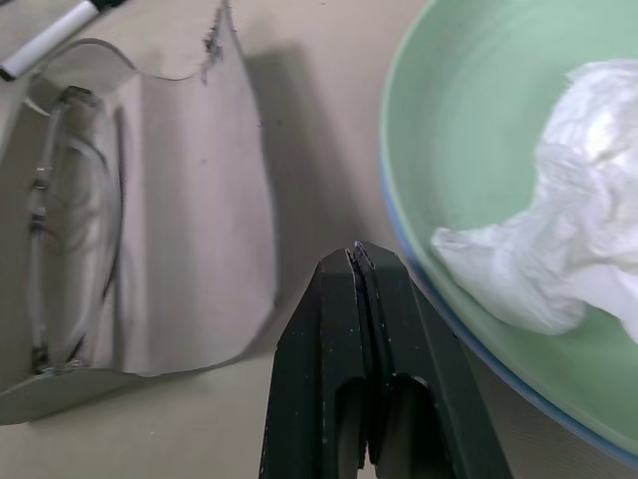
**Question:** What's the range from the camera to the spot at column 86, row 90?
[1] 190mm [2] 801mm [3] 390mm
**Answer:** 1

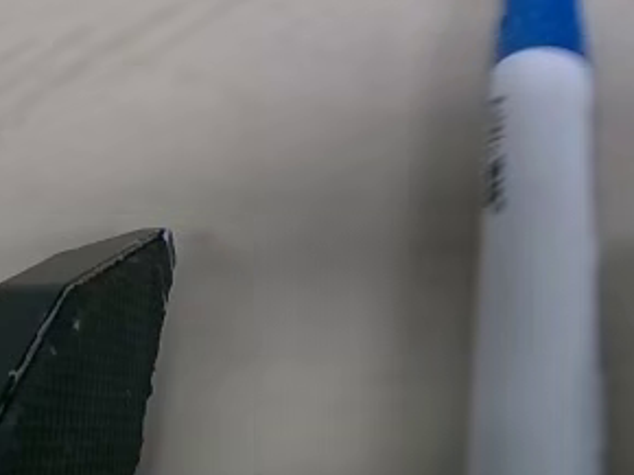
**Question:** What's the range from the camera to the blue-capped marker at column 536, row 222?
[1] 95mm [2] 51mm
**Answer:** 1

